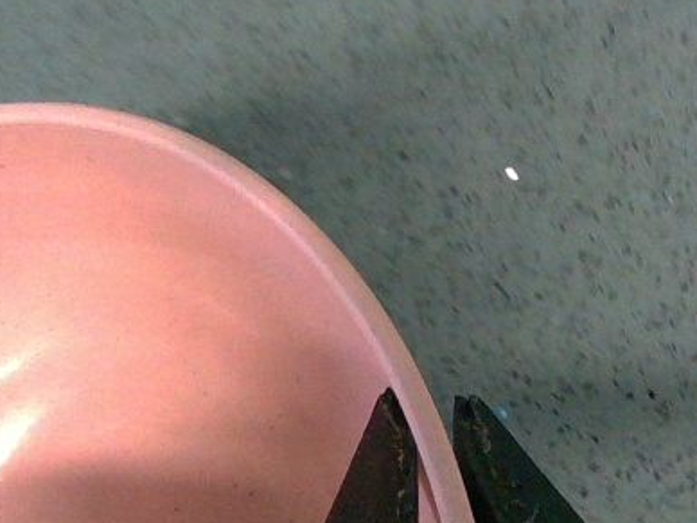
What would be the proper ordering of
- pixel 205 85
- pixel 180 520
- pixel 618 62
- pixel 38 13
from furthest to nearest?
pixel 38 13, pixel 205 85, pixel 618 62, pixel 180 520

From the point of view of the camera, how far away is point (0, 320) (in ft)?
0.454

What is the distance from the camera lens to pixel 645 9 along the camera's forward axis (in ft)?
0.737

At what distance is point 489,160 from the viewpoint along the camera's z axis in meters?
0.216

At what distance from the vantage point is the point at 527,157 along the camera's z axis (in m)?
0.214

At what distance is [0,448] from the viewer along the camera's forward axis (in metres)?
0.142

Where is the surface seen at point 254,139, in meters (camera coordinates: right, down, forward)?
(-0.031, -0.040, 0.236)

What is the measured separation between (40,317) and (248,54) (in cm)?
14.0

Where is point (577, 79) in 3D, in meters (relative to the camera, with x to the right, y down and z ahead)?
(0.071, -0.056, 0.220)

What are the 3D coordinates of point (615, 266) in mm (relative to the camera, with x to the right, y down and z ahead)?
(74, 1, 198)

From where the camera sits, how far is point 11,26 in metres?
0.277

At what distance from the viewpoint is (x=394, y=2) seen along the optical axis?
0.244 m

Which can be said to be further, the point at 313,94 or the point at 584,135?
the point at 313,94

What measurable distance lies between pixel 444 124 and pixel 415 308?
0.197 feet

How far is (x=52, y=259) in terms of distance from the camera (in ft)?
0.433

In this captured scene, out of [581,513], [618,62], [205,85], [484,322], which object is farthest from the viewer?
[205,85]

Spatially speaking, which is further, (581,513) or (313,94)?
(313,94)

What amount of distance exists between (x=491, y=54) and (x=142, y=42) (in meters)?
0.126

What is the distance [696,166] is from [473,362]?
8.6cm

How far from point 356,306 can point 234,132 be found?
0.543 ft

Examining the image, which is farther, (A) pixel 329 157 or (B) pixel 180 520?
(A) pixel 329 157

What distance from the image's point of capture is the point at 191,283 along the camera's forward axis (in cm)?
12.9

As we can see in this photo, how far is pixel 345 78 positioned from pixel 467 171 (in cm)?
5.4
